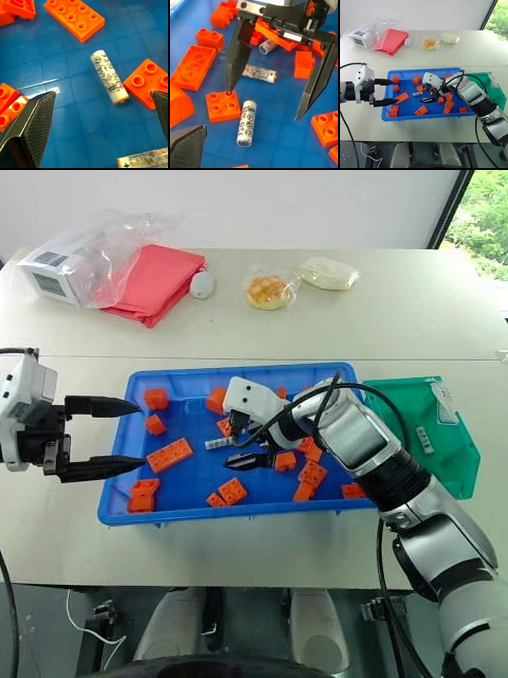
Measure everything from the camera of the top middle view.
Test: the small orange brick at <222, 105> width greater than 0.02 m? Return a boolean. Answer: True
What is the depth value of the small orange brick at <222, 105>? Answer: 24.5 cm
